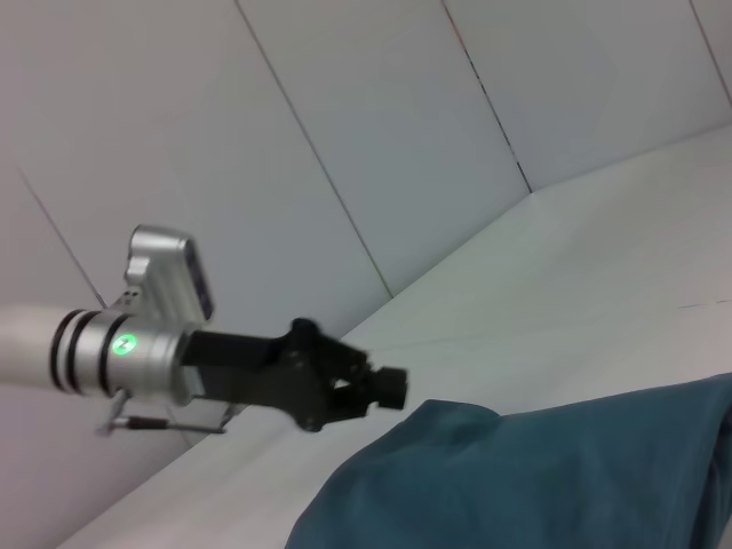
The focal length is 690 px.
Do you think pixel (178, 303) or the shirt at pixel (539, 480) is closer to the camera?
The shirt at pixel (539, 480).
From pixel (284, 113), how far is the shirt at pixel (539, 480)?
83.2cm.
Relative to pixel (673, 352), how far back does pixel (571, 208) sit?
58.3cm.
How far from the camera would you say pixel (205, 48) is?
103.7cm.
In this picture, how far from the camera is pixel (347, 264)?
112.0cm.
